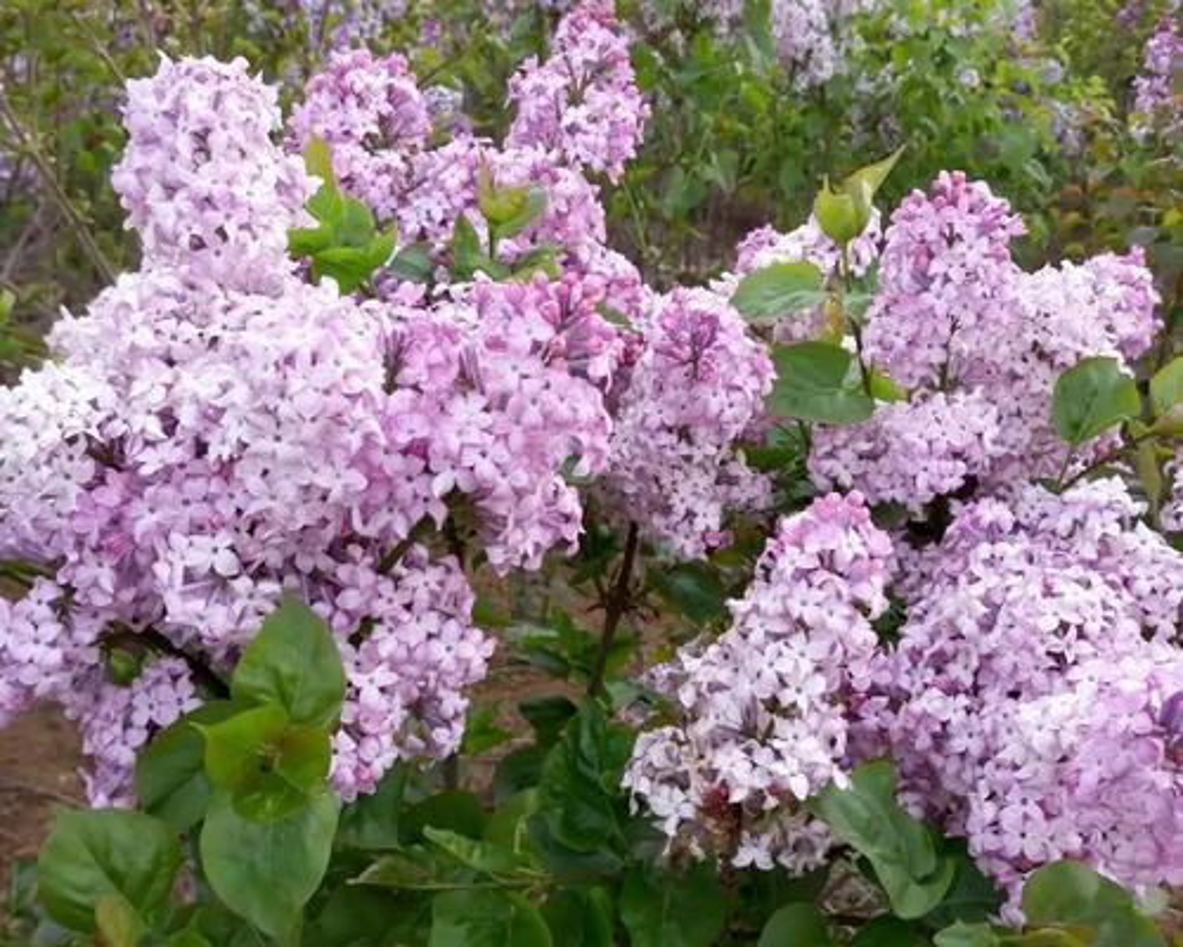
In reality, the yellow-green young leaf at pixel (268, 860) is 2.2 in wide.
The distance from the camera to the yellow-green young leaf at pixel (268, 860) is 36.6 in.
